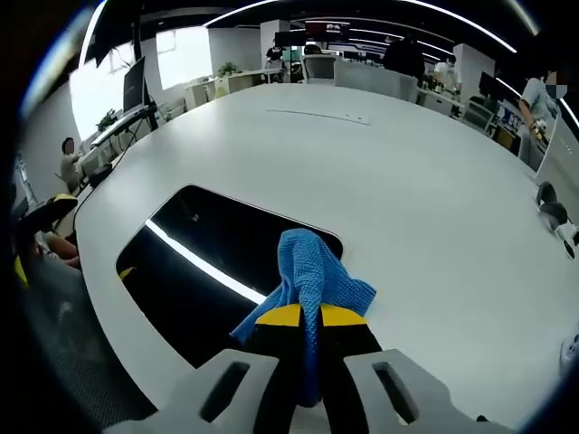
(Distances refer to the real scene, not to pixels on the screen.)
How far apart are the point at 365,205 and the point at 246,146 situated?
0.224 metres

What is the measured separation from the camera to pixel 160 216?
0.631 feet

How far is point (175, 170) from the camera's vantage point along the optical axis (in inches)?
10.69

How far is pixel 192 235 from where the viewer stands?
0.564 feet

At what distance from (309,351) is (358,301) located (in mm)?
48

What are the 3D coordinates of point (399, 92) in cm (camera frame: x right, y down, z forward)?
(62.8, -80.7, 88.7)

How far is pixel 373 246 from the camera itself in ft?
0.535

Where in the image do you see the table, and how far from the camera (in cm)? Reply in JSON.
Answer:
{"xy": [380, 172], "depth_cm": 24.5}

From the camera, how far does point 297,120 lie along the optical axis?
0.394 m

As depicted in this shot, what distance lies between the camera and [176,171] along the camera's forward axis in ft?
0.881

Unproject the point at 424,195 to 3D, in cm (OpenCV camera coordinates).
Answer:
(16.4, -3.2, 21.1)

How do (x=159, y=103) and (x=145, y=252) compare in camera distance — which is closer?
(x=145, y=252)

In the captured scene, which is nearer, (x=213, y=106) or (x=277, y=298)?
(x=277, y=298)

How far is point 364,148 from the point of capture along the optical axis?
0.962 ft

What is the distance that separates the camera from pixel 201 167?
0.878 feet

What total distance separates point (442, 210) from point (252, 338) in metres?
0.245

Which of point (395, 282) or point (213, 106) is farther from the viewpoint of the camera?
point (213, 106)

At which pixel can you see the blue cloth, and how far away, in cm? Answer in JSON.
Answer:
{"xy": [312, 271], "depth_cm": 11.5}

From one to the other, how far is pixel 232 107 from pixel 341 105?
1.201 ft
